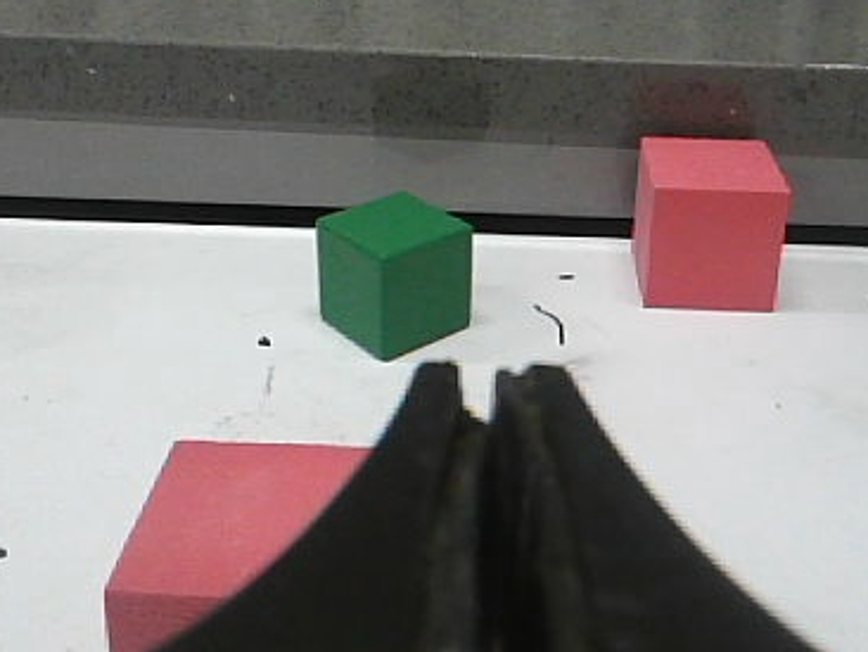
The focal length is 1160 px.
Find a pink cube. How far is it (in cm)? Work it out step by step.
Location: (710, 197)
Edges: (708, 306), (715, 140)
Apparent size = sqrt((715 - 708)^2 + (306 - 140)^2) = 166 px
Actual size: about 7.8 cm
Distance = focal length * actual size / apparent size = 1160 * 7.8 / 166 = 54.5 cm
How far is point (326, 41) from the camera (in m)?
0.565
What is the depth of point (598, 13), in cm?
62.6
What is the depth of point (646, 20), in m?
0.620
